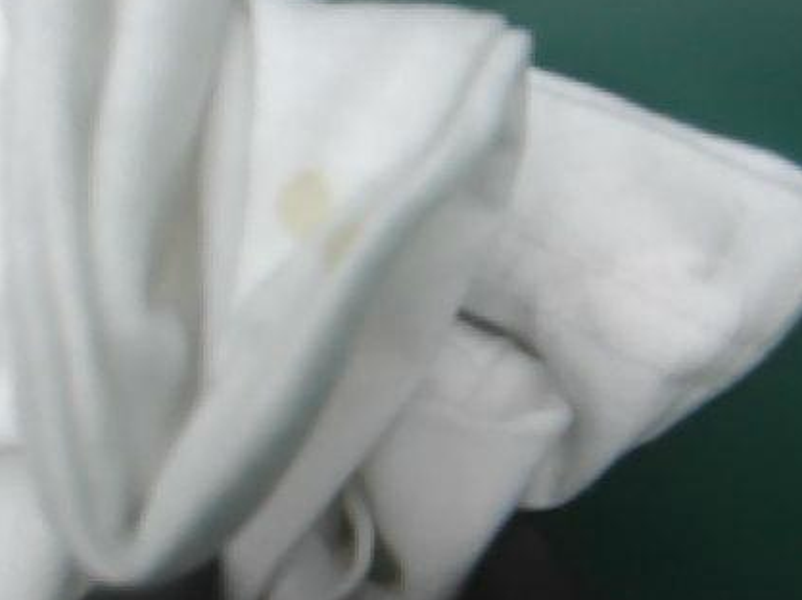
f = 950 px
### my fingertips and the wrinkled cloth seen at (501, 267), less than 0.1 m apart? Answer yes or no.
Yes.

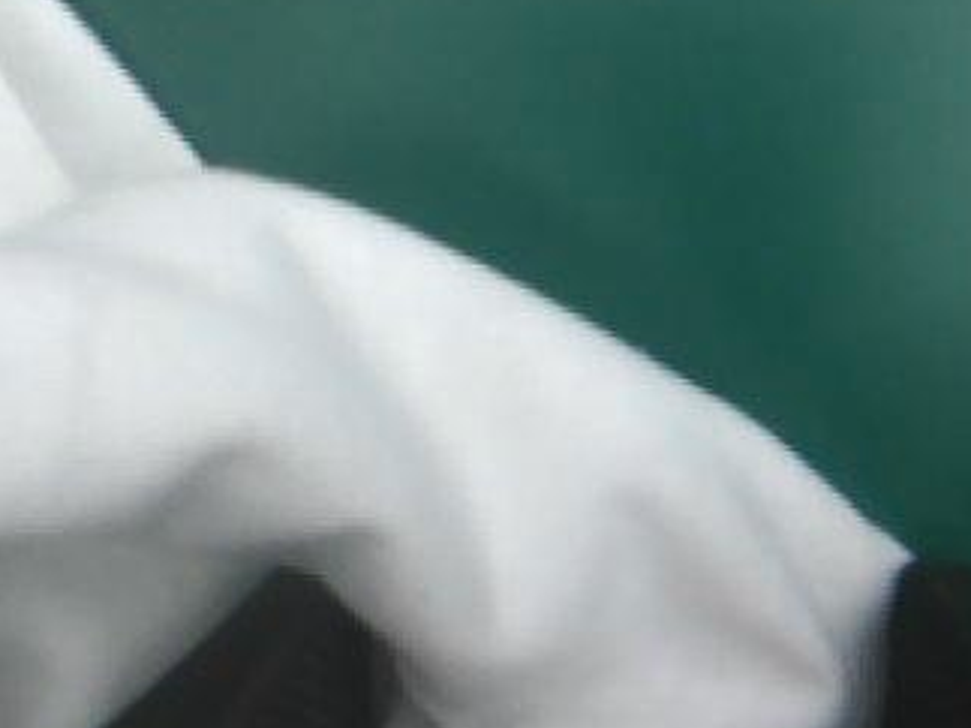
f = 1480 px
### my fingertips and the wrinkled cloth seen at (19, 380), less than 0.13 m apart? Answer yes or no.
Yes.

